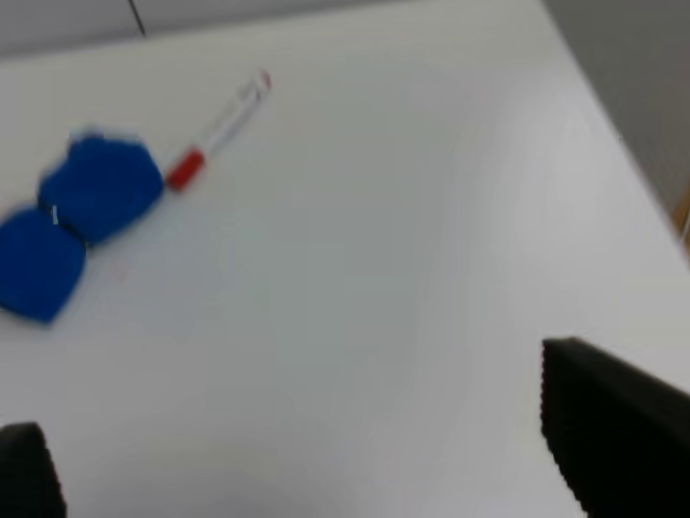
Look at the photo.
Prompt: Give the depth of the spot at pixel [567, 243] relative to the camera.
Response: approx. 39.6 centimeters

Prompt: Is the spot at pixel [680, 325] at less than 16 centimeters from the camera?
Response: no

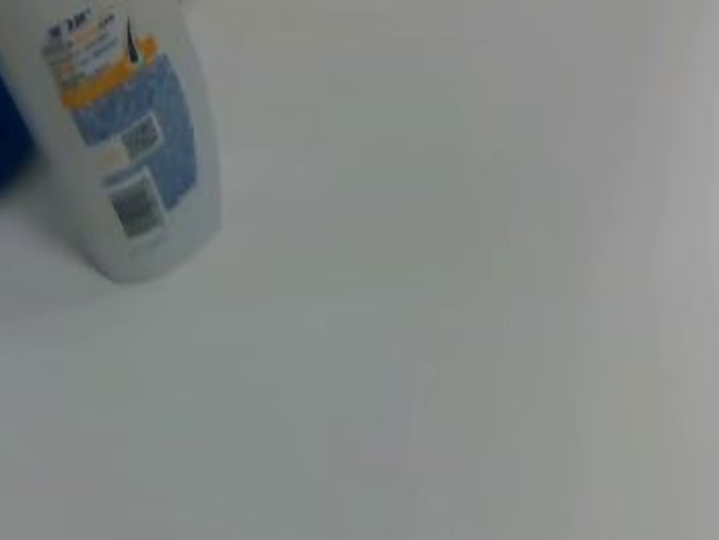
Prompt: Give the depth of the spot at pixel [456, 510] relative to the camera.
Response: approx. 34.7 centimeters

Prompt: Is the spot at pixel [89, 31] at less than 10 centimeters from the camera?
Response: no

